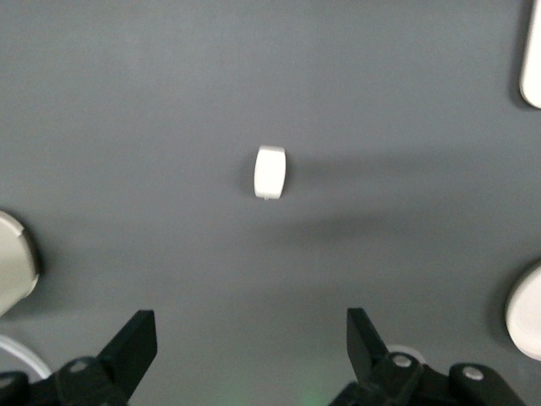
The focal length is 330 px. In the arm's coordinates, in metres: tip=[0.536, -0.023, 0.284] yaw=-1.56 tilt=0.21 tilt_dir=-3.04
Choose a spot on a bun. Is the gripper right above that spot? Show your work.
Bun: pixel (270, 173)
Where the gripper would land: (260, 192)
Gap right in the image ≈ 0.012 m
Gap up in the image ≈ 0.025 m
Image right, in the arm's axes = (cos(yaw), sin(yaw)) = (cos(-1.56), sin(-1.56)) = (0.011, -1.000)
Image up, in the arm's axes = (-sin(yaw), cos(yaw)) = (1.000, 0.011)
Move = gap right · image right + gap up · image up = 0.012 · (0.011, -1.000) + 0.025 · (1.000, 0.011) = (0.025, -0.012) m
Goal = tip + move = (0.536, -0.023) + (0.025, -0.012) = (0.561, -0.035) m
Distance to move = √(0.025² + (-0.012)²) = 0.028 m
Lined up (within 0.02 m)? 0.028 ≥ 0.02, so no
